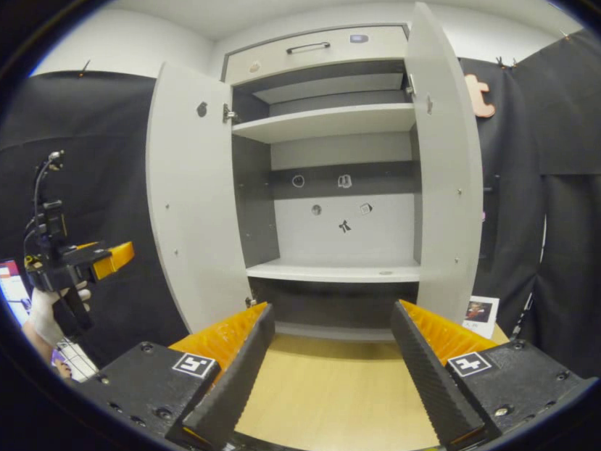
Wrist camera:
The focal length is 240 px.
<question>Tell me the distance from the camera to the shoe cabinet at pixel (327, 170). No need to be exact.</question>
<answer>803 mm</answer>
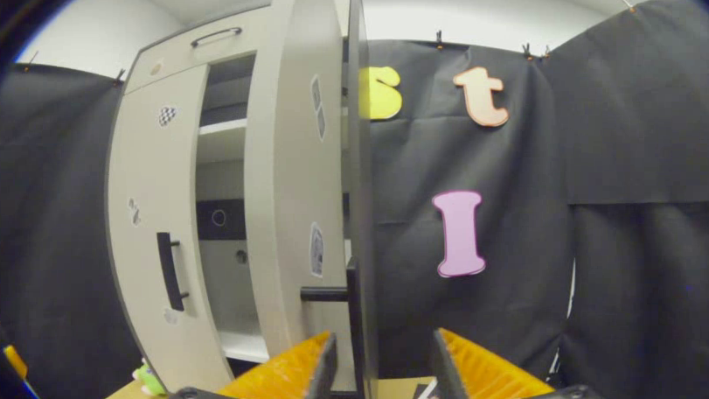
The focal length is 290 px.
<question>Tell me the distance from the camera to the surface at (260, 217). No need to be exact.</question>
<answer>108 mm</answer>
